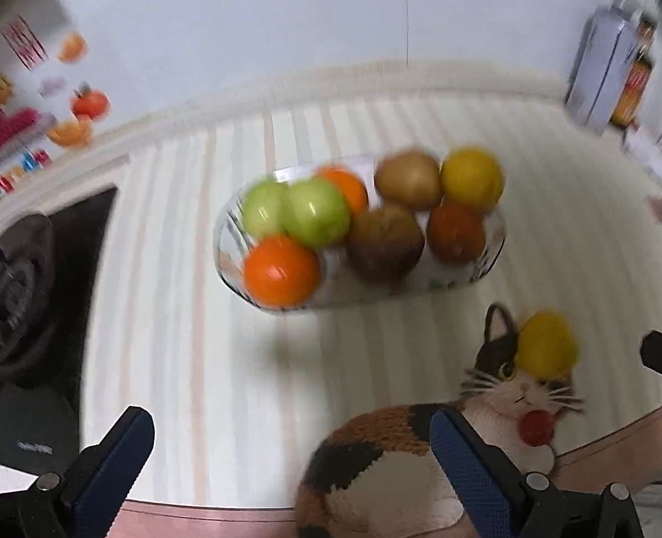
Compute the norm of the vector from pixel x=300, y=326 to pixel x=576, y=264.
1: 30.1 cm
2: 16.5 cm
3: 9.0 cm
4: 5.0 cm
1
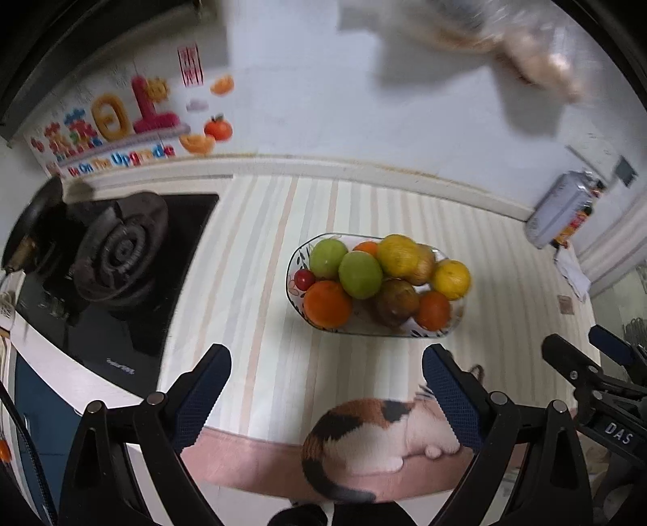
Compute the norm of the vector from pixel x=345, y=214 to pixel x=424, y=180.
1: 18.3 cm
2: 11.5 cm
3: 29.2 cm
1
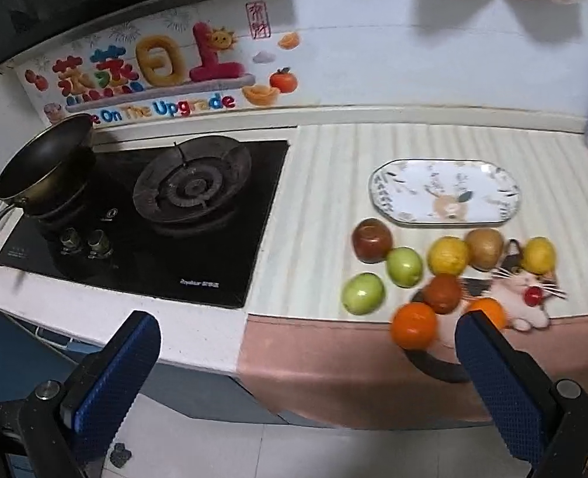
Compute the norm of the vector from pixel x=48, y=28 to pixel x=542, y=186.
1: 27.6 cm
2: 68.9 cm
3: 43.6 cm
4: 108.9 cm
4
